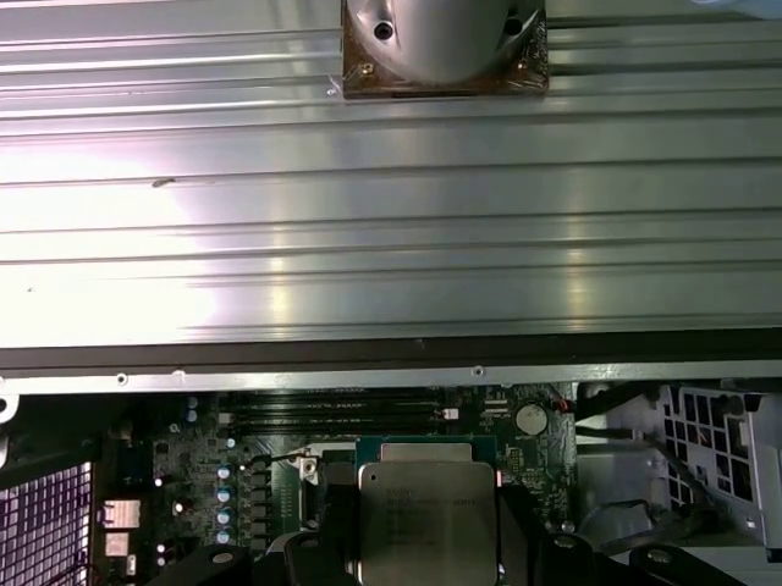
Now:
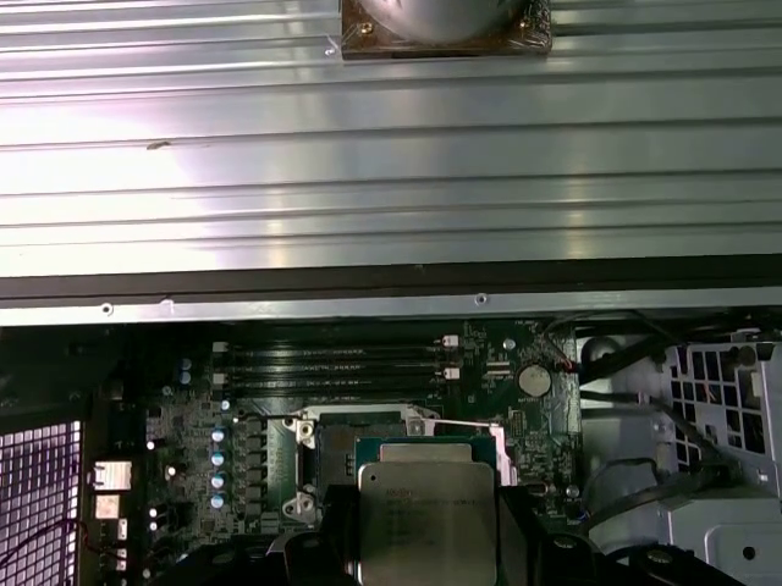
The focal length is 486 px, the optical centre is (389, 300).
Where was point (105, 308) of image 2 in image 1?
[120, 378]
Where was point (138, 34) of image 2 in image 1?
[144, 73]
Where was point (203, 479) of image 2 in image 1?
[209, 514]
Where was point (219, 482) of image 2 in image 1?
[225, 518]
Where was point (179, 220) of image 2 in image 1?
[184, 257]
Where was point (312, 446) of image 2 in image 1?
[315, 482]
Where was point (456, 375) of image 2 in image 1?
[455, 415]
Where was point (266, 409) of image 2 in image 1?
[271, 446]
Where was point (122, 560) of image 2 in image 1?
out of view
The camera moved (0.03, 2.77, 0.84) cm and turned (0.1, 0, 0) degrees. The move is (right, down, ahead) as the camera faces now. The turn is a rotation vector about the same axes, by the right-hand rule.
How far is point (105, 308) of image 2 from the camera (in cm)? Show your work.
Same point in image 1: (120, 378)
Lens distortion: small
Without the rotation = (120, 378) rotated by (-0.1, 0, 0) degrees = (120, 379)
Disparity in y = 379 − 308 = 71 px
Pixels from centre = 379 − 300 = 79 px
Depth = (focal length × move down − pixels from centre × move ahead) / disparity = (486 × 2.77 − 79 × 0.84) / 71 = (1346.22 − 66.36) / 71 = 1279.86 / 71 = 18.0 cm
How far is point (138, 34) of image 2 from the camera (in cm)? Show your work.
Same point in image 1: (144, 73)
Lens distortion: small
Without the rotation = (144, 73) rotated by (-0.1, 0, 0) degrees = (144, 74)
Disparity in y = 74 − 34 = 40 px
Pixels from centre = 74 − 300 = -226 px
Depth = (focal length × move down − pixels from centre × move ahead) / disparity = (486 × 2.77 − (-226) × 0.84) / 40 = (1346.22 − (-189.84)) / 40 = 1536.06 / 40 = 38.4 cm
